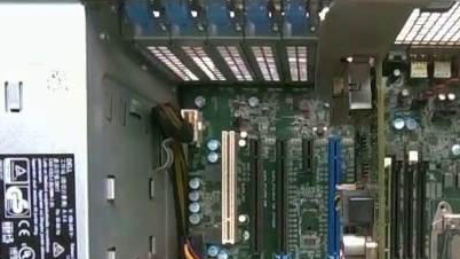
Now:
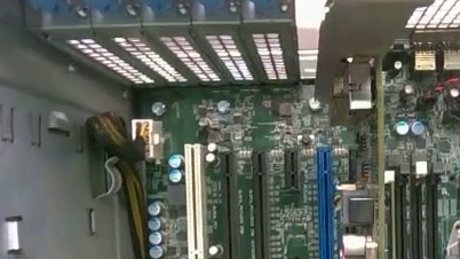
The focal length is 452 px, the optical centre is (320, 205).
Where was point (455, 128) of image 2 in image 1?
[442, 125]
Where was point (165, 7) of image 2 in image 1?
[226, 25]
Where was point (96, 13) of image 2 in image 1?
[175, 28]
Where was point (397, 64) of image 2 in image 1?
[396, 72]
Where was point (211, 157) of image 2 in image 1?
[242, 142]
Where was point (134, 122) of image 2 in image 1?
[183, 111]
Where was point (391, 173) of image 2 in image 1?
[389, 160]
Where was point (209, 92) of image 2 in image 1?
[242, 89]
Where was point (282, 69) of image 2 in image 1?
[304, 73]
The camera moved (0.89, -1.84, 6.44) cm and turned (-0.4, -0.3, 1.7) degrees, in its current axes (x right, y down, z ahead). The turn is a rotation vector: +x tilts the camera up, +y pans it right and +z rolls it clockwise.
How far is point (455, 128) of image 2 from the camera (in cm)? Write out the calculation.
Same point in image 1: (442, 125)
Lens distortion: small
Corrected for the turn = (442, 125) rotated by (0.4, 0.3, -1.7) degrees = (442, 118)
Disparity in x = 442 - 455 = -13 px
Pixels from centre = 442 - 320 = 122 px
Depth = (focal length × move right - pixels from centre × move ahead) / disparity = (452 × 0.89 - 122 × 6.44) / (-13) = (402.28 - 785.68) / (-13) = -383.4 / (-13) = 29.5 cm
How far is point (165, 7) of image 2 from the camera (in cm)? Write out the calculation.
Same point in image 1: (226, 25)
Lens distortion: small
Corrected for the turn = (226, 25) rotated by (0.4, 0.3, -1.7) degrees = (223, 24)
Disparity in x = 223 - 165 = 58 px
Pixels from centre = 223 - 320 = -97 px
Depth = (focal length × move right - pixels from centre × move ahead) / disparity = (452 × 0.89 - (-97) × 6.44) / 58 = (402.28 - (-624.68)) / 58 = 1026.96 / 58 = 17.7 cm
